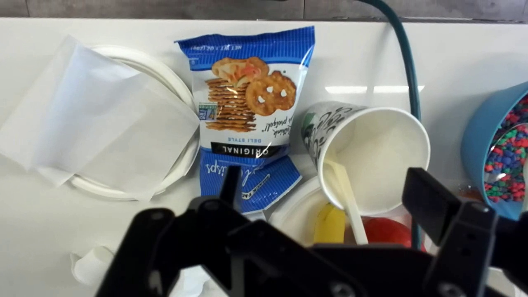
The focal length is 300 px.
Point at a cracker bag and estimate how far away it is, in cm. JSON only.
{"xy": [248, 68], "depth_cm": 25.8}
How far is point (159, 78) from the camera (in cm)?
28.3
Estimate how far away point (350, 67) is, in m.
0.316
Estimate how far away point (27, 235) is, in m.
0.325
